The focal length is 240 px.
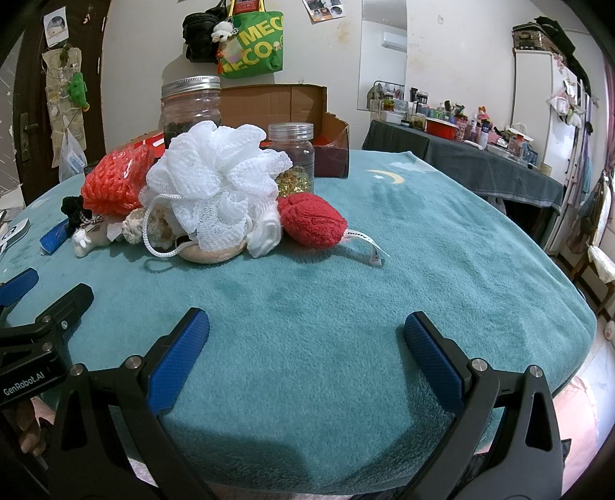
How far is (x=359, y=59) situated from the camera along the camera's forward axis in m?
1.029

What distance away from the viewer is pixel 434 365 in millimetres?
72

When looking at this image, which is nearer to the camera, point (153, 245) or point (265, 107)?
point (153, 245)

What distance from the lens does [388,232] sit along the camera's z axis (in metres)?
0.186

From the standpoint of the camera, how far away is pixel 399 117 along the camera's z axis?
44.79 inches

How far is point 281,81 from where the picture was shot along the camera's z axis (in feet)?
3.607

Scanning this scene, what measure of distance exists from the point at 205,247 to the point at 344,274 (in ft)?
0.286

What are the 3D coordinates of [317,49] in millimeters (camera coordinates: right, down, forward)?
(68, -1097, 994)

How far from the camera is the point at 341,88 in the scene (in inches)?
44.69

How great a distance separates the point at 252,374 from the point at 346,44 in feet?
4.948

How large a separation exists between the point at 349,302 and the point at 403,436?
7.5cm

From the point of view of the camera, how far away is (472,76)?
100.9 centimetres

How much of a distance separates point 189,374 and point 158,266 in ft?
0.287

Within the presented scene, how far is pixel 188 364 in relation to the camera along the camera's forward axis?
0.081 metres

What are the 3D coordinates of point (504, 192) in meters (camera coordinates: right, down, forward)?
(0.918, -0.243, 0.786)

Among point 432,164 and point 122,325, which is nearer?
point 122,325

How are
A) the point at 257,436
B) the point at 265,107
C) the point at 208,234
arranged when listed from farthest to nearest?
the point at 265,107 > the point at 208,234 > the point at 257,436

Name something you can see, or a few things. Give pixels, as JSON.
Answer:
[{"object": "fluffy white mesh bath pouf", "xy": [215, 181]}]
